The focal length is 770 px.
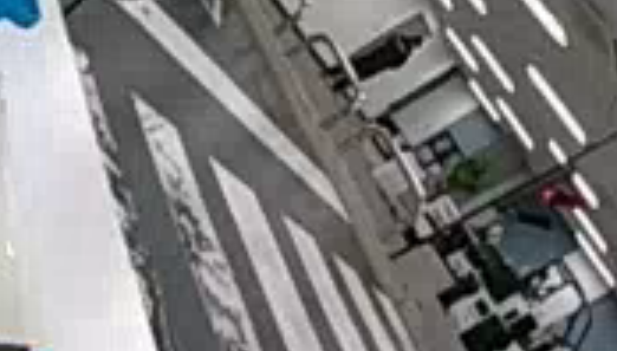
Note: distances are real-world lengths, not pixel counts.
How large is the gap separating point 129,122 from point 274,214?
1605 millimetres

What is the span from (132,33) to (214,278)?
5.305 feet

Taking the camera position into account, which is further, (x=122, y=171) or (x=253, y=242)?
(x=253, y=242)

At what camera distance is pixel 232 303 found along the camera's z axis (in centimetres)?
317.9

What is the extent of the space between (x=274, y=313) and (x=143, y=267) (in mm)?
1086

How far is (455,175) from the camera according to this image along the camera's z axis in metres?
8.20

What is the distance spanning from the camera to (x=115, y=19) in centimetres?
397.7

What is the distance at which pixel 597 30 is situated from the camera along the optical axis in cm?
571.4

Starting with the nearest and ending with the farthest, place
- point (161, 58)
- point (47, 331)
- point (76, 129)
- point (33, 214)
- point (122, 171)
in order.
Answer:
point (47, 331) < point (33, 214) < point (76, 129) < point (122, 171) < point (161, 58)

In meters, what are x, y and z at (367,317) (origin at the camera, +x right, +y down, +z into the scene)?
(0.403, 0.973, 5.402)

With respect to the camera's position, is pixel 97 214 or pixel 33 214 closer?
pixel 33 214

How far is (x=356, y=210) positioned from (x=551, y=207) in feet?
8.06

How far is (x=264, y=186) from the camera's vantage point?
4.87m

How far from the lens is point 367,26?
7.87 meters

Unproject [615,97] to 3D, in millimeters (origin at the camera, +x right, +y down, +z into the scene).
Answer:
(2458, -631, 6141)

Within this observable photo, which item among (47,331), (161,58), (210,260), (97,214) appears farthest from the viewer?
(161,58)

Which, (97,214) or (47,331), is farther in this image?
(97,214)

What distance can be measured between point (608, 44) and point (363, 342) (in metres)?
2.91

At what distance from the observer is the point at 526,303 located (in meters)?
9.10

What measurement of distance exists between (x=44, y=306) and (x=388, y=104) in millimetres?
7784

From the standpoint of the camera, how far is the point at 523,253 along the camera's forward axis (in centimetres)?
868.2

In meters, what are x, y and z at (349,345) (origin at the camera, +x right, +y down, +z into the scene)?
(0.231, 0.962, 4.455)

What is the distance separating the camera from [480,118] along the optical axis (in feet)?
26.87
